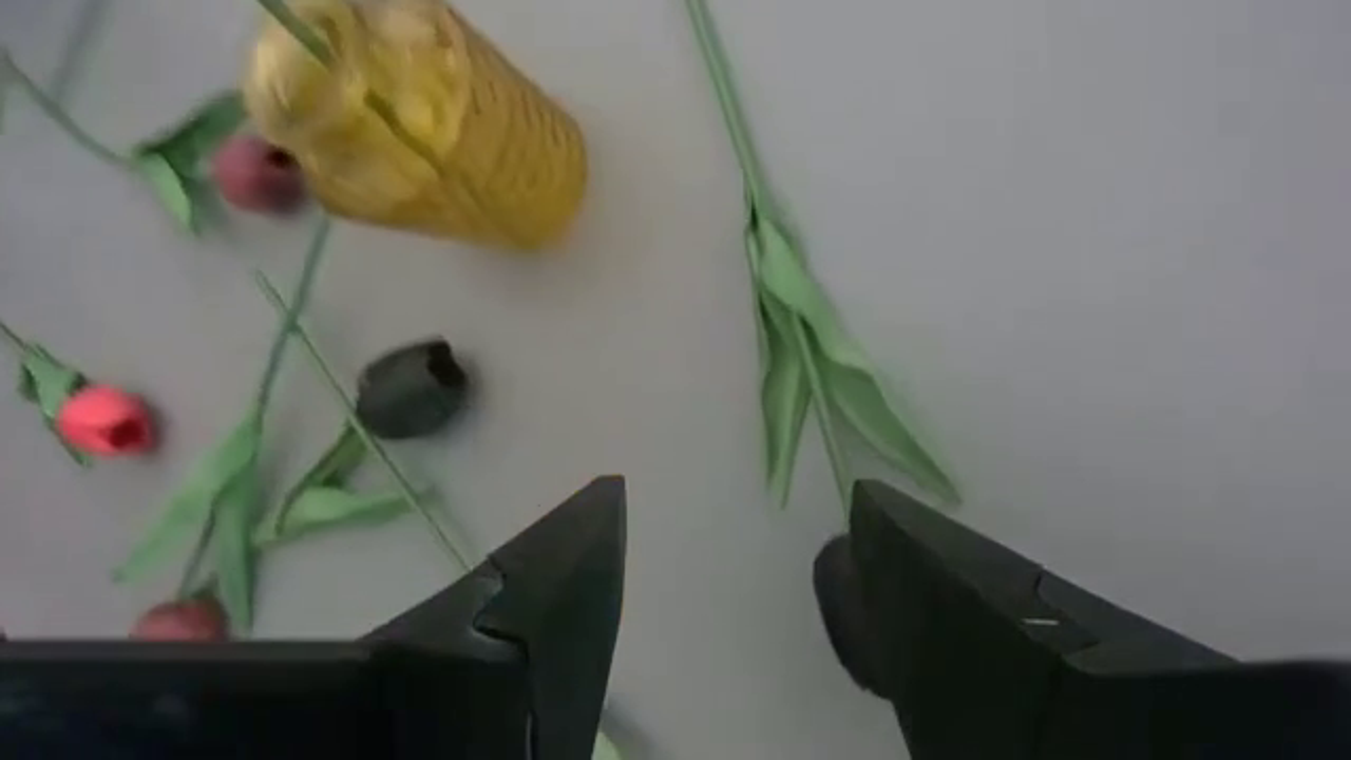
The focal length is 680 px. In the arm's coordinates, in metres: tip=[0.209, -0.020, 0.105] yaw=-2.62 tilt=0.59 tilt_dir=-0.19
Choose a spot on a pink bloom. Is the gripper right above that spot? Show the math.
Pink bloom: at (106, 425)
Spot straight below the gripper: (875, 449)
Offset right in the image ≈ -0.370 m
Offset up in the image ≈ 0.000 m
Image right, in the arm's axes = (cos(yaw), sin(yaw)) = (cos(-2.62), sin(-2.62)) = (-0.867, -0.498)
Image up, in the arm's axes = (-sin(yaw), cos(yaw)) = (0.498, -0.867)
Move = offset right × image right + offset up × image up = -0.370 × (-0.867, -0.498) + 0.000 × (0.498, -0.867) = (0.321, 0.184) m
New position = tip + move = (0.209, -0.020) + (0.321, 0.184) = (0.530, 0.164) m
Distance to move = √(0.321² + 0.184²) = 0.370 m
Lined up (within 0.02 m)? 0.370 ≥ 0.02, so no
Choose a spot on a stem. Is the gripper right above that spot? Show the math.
Stem: at (457, 552)
Spot straight below the gripper: (875, 449)
Offset right in the image ≈ -0.164 m
Offset up in the image ≈ -0.048 m
Image right, in the arm's axes = (cos(yaw), sin(yaw)) = (cos(-2.62), sin(-2.62)) = (-0.867, -0.498)
Image up, in the arm's axes = (-sin(yaw), cos(yaw)) = (0.498, -0.867)
Move = offset right × image right + offset up × image up = -0.164 × (-0.867, -0.498) + (-0.048) × (0.498, -0.867) = (0.118, 0.123) m
New position = tip + move = (0.209, -0.020) + (0.118, 0.123) = (0.327, 0.103) m
Distance to move = √(0.118² + 0.123²) = 0.170 m
Lined up (within 0.02 m)? 0.170 ≥ 0.02, so no
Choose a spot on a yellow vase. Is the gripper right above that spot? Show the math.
Yellow vase: at (438, 150)
Spot straight below the gripper: (875, 449)
Offset right in the image ≈ -0.105 m
Offset up in the image ≈ 0.084 m
Image right, in the arm's axes = (cos(yaw), sin(yaw)) = (cos(-2.62), sin(-2.62)) = (-0.867, -0.498)
Image up, in the arm's axes = (-sin(yaw), cos(yaw)) = (0.498, -0.867)
Move = offset right × image right + offset up × image up = -0.105 × (-0.867, -0.498) + 0.084 × (0.498, -0.867) = (0.133, -0.021) m
New position = tip + move = (0.209, -0.020) + (0.133, -0.021) = (0.342, -0.041) m
Distance to move = √(0.133² + (-0.021)²) = 0.135 m
Lined up (within 0.02 m)? 0.135 ≥ 0.02, so no
